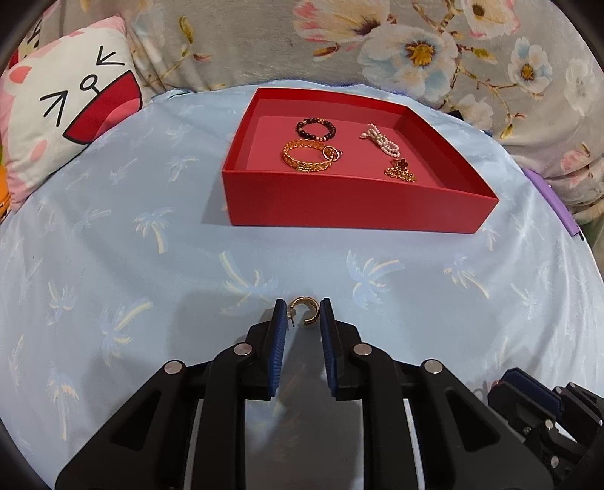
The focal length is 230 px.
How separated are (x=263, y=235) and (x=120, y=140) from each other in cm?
32.6

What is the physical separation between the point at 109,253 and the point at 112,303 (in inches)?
1.91

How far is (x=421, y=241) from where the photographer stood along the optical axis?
18.1 cm

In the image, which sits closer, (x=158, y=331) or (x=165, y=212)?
(x=158, y=331)

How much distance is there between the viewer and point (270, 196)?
151mm

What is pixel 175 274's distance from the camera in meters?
0.138

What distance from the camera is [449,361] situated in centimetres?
11.4

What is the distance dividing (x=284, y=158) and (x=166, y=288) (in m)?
0.169

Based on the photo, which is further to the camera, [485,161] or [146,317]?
[485,161]

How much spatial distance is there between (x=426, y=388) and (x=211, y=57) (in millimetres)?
566

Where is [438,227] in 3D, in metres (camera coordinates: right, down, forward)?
(0.123, -0.016, 0.185)

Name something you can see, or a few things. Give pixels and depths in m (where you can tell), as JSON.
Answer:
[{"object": "blue palm-print cloth", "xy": [151, 264], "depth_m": 0.140}, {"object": "floral blanket", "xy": [415, 45]}, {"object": "gold flower earring", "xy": [401, 170], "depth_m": 0.245}, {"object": "cat-face pillow", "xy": [64, 113]}, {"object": "gold bangle", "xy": [305, 159]}, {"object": "ring", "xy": [332, 153]}]

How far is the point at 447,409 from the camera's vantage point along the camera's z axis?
0.143 feet

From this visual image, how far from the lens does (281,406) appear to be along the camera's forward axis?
9.6 centimetres

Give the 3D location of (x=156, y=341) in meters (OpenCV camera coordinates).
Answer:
(-0.085, 0.056, 0.107)

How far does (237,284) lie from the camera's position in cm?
14.0

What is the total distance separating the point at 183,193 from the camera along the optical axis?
19.1 cm

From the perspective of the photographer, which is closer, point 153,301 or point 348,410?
point 348,410
